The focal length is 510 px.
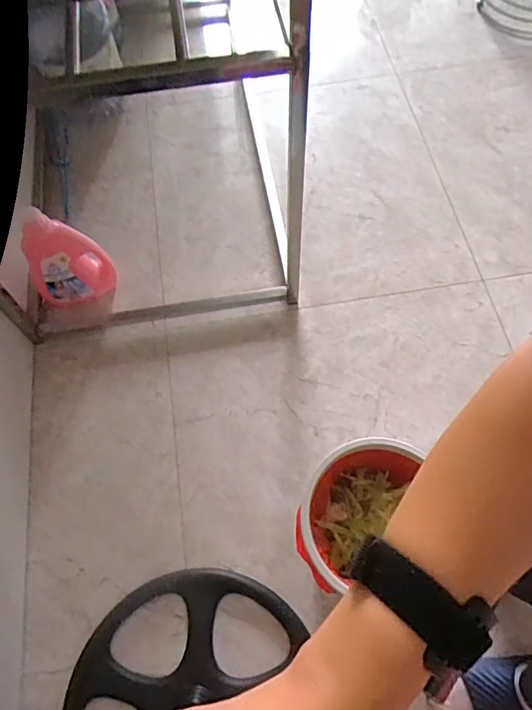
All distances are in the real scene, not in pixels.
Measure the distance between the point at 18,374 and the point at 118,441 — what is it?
0.276 m

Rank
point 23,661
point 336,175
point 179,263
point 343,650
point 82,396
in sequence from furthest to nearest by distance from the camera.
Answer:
point 336,175 → point 179,263 → point 82,396 → point 23,661 → point 343,650

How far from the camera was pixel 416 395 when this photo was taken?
115.5 cm

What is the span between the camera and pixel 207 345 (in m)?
1.224

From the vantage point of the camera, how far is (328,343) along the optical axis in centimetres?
122.6

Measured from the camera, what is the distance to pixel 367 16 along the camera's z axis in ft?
6.127

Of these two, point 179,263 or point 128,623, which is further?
point 179,263

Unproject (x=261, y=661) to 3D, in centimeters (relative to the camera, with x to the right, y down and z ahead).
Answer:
(-0.9, 54.8, 91.7)

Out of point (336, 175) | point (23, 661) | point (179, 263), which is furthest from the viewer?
point (336, 175)

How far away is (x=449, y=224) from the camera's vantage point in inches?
54.36

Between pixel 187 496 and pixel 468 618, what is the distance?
90.2cm

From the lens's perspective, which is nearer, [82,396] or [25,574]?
[25,574]

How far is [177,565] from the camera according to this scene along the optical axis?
1.011m

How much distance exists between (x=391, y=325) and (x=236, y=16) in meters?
1.218

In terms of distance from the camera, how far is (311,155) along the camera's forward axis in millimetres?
1531

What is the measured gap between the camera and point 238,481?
1062 mm

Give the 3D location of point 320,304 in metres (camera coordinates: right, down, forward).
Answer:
(0.134, -0.125, 1.259)

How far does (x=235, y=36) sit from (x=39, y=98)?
786 mm

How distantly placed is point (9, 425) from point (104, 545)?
33.6 centimetres

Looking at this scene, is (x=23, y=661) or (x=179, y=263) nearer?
(x=23, y=661)

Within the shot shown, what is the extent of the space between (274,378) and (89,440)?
0.430 m

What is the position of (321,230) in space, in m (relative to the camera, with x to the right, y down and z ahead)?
(0.141, -0.313, 1.291)

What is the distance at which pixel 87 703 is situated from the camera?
0.912m
